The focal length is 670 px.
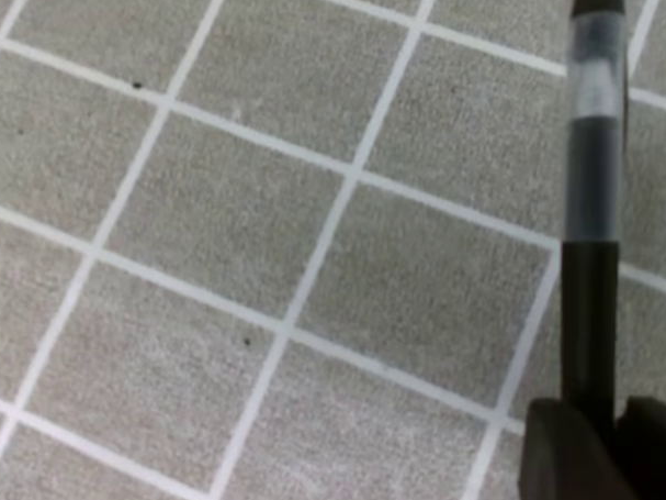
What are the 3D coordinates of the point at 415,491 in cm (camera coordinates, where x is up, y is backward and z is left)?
(-5.6, -15.5, -1.9)

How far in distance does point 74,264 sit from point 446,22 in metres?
0.115

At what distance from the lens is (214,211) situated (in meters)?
0.172

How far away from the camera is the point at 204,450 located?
16.0 centimetres

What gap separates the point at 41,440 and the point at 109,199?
0.206ft

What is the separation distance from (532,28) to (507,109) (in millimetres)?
23

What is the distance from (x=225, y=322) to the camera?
6.56 inches

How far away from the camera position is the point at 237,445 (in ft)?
0.525

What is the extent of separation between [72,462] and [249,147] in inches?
3.51

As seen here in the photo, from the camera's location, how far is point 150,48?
0.182 m

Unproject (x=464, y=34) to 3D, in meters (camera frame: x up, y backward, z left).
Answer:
(0.055, -0.175, -0.034)

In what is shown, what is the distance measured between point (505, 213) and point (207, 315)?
78 mm

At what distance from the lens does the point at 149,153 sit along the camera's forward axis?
177 mm

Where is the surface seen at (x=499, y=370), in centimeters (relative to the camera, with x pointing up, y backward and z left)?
(-2.8, -15.7, -3.9)

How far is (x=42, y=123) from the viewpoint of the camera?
0.596 ft

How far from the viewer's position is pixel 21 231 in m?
0.176

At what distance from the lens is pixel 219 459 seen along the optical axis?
0.159m

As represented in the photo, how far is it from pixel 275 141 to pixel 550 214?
2.82 inches
